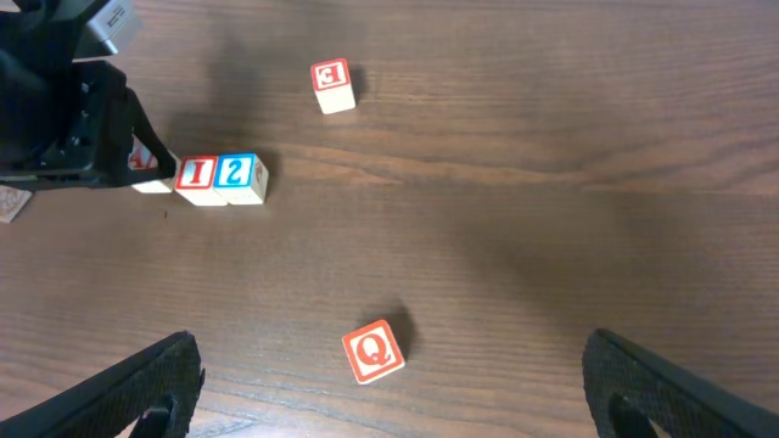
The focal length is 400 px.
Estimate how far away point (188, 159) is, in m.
0.31
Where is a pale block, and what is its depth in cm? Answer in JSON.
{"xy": [199, 166], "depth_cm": 30.4}
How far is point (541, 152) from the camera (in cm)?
31.5
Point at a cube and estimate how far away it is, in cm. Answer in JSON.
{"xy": [241, 172], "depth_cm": 29.8}
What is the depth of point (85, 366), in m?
0.28
